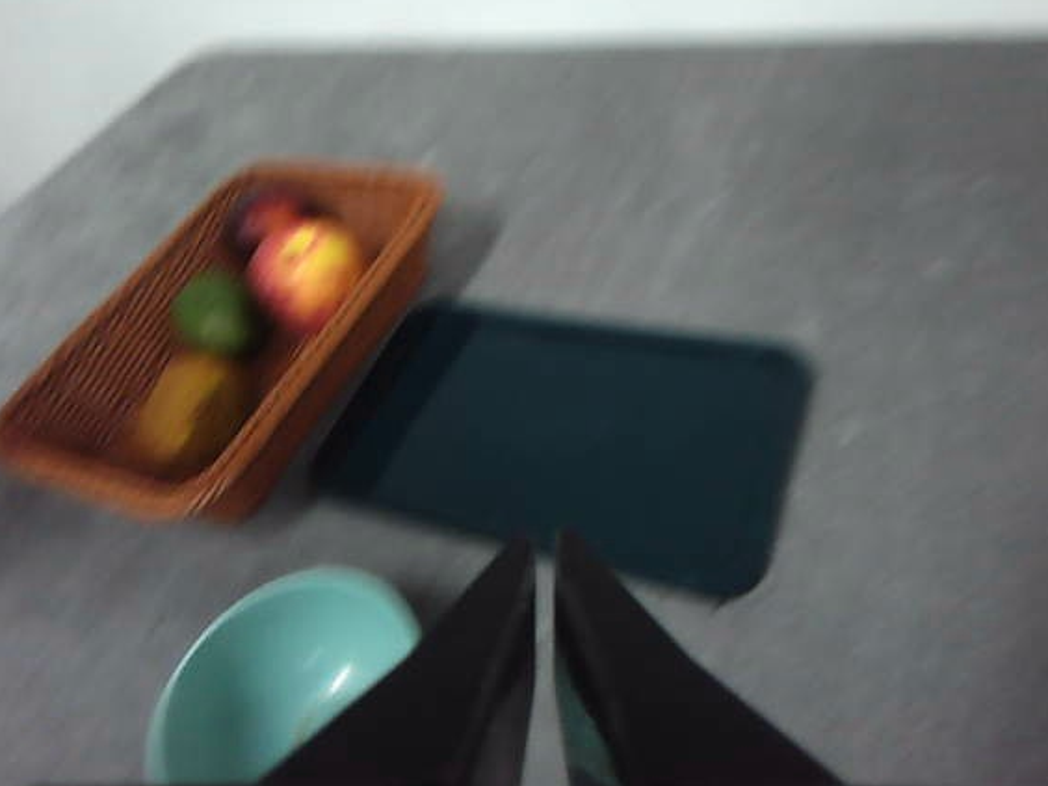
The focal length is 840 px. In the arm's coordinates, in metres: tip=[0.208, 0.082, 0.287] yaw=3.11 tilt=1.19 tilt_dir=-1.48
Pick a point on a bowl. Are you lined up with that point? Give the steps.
Bowl: pixel (316, 634)
Spot straight below the gripper: below the picture
Gap right in the picture ≈ -0.178 m
Gap up in the picture ≈ 0.128 m
Picture right, in the arm's axes = (cos(yaw), sin(yaw)) = (cos(3.11), sin(3.11)) = (-1.000, 0.032)
Picture up, in the arm's axes = (-sin(yaw), cos(yaw)) = (-0.032, -1.000)
Move = gap right · picture right + gap up · picture up = -0.178 · (-1.000, 0.032) + 0.128 · (-0.032, -1.000) = (0.174, -0.134) m
Target = tip + move = (0.208, 0.082) + (0.174, -0.134) = (0.382, -0.052) m
Length of the move = √(0.174² + (-0.134)²) = 0.220 m
Lined up (within 0.02 m)? 0.220 ≥ 0.02, so no
